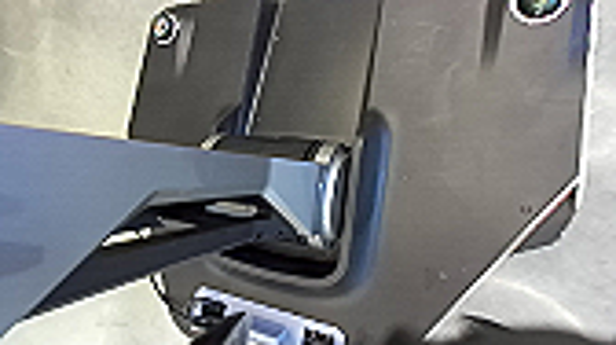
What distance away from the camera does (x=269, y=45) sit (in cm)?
52.6

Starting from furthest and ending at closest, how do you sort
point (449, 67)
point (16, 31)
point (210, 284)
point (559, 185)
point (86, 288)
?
point (16, 31) → point (210, 284) → point (449, 67) → point (559, 185) → point (86, 288)

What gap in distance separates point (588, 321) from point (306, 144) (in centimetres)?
59.4

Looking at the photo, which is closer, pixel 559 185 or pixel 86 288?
pixel 86 288

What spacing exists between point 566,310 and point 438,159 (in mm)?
446

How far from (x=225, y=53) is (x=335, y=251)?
343 mm

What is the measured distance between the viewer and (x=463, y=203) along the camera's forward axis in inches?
14.02

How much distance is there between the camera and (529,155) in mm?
344

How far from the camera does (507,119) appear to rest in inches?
14.04

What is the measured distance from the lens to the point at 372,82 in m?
0.410

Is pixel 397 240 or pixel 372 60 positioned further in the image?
pixel 372 60

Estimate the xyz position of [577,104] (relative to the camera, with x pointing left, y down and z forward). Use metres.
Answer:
(-0.274, -0.069, 0.335)

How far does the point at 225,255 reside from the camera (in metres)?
0.448

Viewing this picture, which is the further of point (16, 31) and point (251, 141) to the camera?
point (16, 31)

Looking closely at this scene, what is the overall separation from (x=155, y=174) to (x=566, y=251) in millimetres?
680

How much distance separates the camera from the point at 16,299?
112 mm

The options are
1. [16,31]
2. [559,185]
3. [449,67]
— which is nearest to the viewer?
[559,185]

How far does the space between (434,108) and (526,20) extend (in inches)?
5.13

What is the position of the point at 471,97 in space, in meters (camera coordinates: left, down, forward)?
(-0.184, -0.085, 0.372)

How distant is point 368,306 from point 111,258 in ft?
0.954

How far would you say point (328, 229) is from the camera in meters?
0.335

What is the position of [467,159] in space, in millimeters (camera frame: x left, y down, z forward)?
(-176, -14, 363)

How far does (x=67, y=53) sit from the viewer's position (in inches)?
42.01
